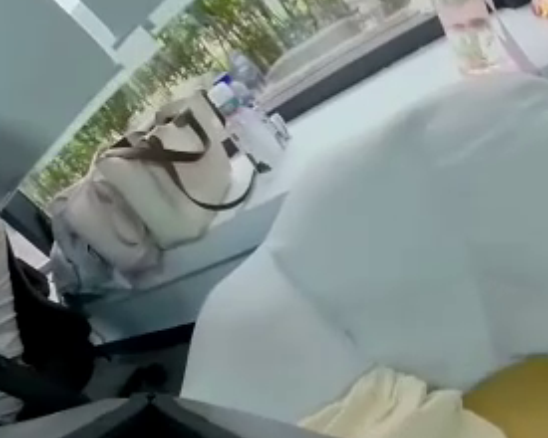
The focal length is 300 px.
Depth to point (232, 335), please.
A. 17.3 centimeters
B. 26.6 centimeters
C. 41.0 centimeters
C

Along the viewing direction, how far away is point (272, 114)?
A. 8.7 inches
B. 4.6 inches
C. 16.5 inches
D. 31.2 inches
D

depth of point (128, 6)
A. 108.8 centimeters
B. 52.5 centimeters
B

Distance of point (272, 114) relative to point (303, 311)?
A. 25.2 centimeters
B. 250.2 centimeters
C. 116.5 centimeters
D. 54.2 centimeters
D

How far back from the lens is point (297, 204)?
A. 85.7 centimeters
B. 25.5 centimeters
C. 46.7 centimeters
C

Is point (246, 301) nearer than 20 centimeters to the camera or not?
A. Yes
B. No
B

